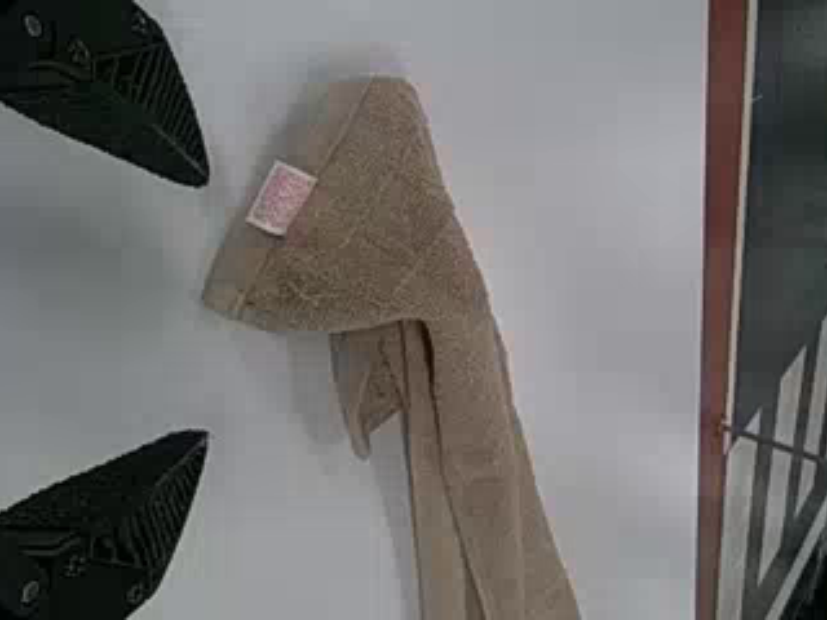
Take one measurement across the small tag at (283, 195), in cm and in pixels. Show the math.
Physical size ≈ 2.8 cm
Edge pixels: (265, 231), (297, 169)
Apparent size = √((297 - 265)² + (231 - 169)²) = 70 px
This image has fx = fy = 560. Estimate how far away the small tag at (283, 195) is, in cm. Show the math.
Distance from the camera = focal length · physical size / apparent size = 560 · 2.8 / 70 = 22.4 cm
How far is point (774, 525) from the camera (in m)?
4.809
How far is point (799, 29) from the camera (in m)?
2.899
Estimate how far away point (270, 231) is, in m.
0.225
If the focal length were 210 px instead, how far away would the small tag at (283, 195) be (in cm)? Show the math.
Distance from the camera = focal length · physical size / apparent size = 210 · 2.8 / 70 = 8.4 cm
